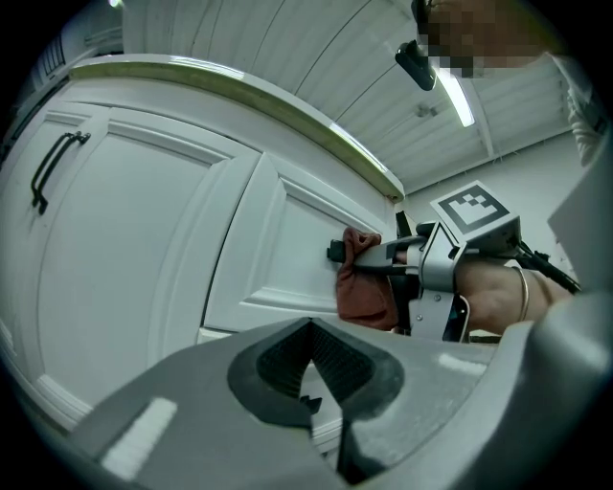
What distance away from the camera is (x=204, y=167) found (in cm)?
14.1

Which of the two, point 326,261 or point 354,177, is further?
point 354,177

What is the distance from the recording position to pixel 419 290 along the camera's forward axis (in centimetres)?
14.3

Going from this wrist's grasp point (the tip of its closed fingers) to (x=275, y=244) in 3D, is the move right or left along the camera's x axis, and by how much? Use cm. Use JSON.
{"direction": "left", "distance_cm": 4.6}

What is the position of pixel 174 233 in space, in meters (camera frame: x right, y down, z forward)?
(-0.135, -0.013, 0.115)

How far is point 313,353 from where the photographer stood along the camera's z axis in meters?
0.10

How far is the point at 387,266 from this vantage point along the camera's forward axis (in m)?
0.15

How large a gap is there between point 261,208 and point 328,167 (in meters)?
0.16

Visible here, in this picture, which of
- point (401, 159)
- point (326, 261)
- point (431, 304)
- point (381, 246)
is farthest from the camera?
point (401, 159)

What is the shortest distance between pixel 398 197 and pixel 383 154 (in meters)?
2.46

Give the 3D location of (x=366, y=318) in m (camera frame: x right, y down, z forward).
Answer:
(0.073, 0.090, 0.161)

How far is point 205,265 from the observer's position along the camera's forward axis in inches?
4.88

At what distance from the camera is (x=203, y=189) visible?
0.14 metres

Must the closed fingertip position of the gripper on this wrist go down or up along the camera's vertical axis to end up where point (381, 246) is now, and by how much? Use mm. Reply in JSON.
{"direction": "up", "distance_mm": 53}

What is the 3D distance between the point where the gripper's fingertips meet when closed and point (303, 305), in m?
0.06

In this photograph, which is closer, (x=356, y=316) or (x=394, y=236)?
(x=356, y=316)

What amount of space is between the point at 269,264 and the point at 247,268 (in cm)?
2.6

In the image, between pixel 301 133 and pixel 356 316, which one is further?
pixel 301 133

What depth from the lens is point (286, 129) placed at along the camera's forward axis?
0.21 metres

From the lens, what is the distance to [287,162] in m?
0.19

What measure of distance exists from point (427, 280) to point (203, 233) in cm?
21.1

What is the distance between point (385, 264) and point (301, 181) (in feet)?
0.51

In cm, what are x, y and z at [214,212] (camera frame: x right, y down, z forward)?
(-10.0, -3.5, 13.6)

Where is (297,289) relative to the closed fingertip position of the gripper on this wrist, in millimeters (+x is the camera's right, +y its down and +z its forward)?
(-21, 1, 64)

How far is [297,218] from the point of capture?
0.19m

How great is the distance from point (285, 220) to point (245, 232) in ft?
0.18

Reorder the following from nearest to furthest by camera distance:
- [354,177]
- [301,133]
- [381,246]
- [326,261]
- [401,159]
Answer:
[381,246] < [326,261] < [301,133] < [354,177] < [401,159]
